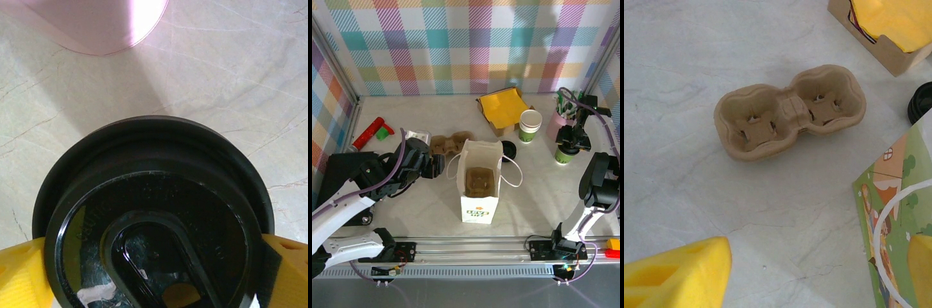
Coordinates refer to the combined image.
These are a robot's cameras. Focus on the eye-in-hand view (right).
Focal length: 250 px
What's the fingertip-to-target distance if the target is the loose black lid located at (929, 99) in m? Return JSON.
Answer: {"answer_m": 0.405}
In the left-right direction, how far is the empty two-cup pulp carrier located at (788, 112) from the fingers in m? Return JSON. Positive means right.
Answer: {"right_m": -0.039}
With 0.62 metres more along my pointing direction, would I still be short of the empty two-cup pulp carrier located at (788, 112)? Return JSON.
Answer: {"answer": false}
